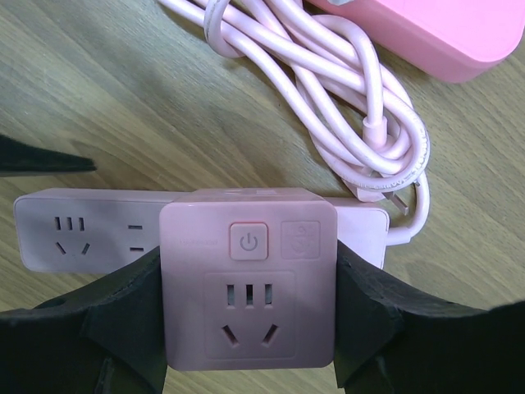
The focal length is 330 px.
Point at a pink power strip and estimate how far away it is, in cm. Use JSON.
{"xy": [453, 38], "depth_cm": 13.0}
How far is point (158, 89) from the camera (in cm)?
18.0
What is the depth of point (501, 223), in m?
0.200
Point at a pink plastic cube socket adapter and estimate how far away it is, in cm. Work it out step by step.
Location: (248, 254)
Edges: (162, 280), (334, 277)
Size in the image = sqrt((334 - 162)^2 + (280 - 277)^2) = 172 px
Real size: about 5.7 cm
Depth = focal length * real size / size in the image = 330 * 5.7 / 172 = 10.9 cm
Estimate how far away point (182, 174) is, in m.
0.193
